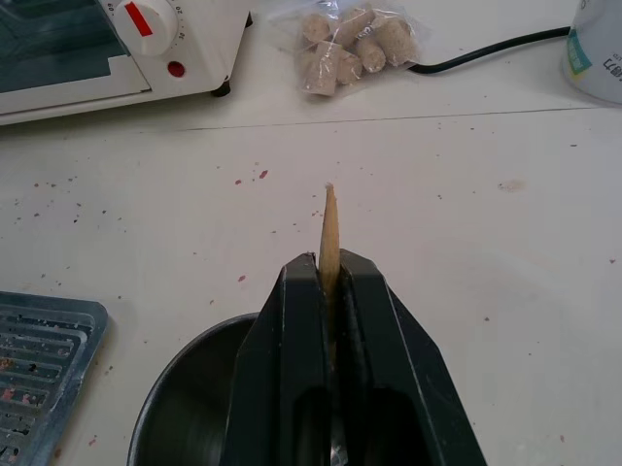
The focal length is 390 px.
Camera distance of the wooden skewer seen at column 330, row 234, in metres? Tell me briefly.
Looks like 0.088 m.
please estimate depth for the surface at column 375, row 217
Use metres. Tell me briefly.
Roughly 0.230 m.
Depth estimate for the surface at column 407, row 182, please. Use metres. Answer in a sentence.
The depth is 0.242 m.
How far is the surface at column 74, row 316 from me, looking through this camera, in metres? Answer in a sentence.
It's roughly 0.225 m from the lens.
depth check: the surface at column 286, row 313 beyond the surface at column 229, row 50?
no
